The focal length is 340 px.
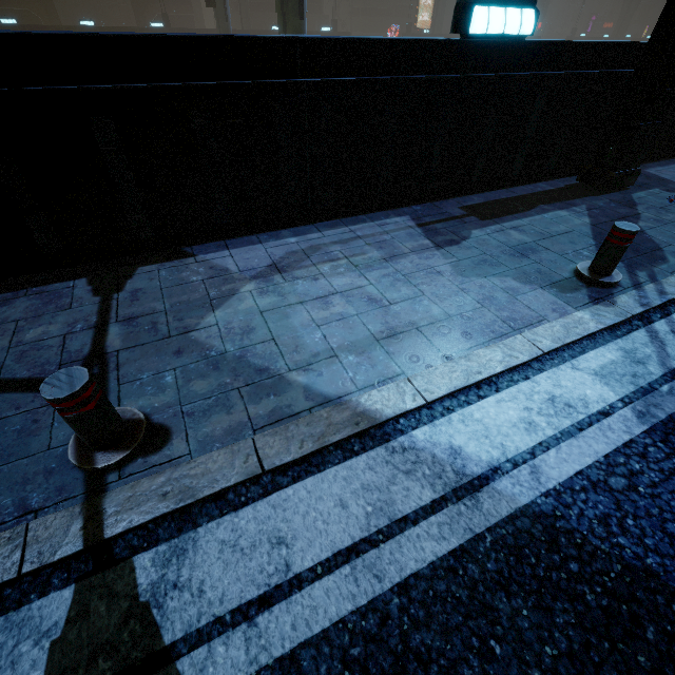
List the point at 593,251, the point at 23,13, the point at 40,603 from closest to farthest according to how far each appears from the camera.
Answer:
the point at 40,603 → the point at 593,251 → the point at 23,13

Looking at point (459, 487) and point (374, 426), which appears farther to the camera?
point (374, 426)

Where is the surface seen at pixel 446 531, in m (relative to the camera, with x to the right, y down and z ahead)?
(0.61, 1.08, 1.88)

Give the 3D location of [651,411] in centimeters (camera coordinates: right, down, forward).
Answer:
(233, 55, 251)

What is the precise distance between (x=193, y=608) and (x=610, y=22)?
384ft

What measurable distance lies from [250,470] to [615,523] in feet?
7.04

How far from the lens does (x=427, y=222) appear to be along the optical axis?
4949mm

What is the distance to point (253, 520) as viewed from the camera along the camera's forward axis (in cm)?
193

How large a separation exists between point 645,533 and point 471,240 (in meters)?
3.55

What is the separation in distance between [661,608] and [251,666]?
197 centimetres

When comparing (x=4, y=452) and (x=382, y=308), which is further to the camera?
(x=382, y=308)

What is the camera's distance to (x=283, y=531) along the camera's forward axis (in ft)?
6.13

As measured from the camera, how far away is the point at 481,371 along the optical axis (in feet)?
9.00

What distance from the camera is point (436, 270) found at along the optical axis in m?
3.94

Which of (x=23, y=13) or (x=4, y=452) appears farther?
(x=23, y=13)

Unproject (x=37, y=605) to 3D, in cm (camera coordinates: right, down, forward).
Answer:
(-145, 130, 163)

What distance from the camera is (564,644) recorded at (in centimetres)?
154

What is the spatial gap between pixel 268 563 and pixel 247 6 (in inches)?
1976

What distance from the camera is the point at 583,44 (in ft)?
16.9

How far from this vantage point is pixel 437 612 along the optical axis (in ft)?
5.31

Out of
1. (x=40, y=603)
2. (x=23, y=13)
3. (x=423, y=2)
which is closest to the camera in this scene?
(x=40, y=603)

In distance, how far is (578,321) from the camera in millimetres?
3252

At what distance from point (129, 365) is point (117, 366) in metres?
0.09
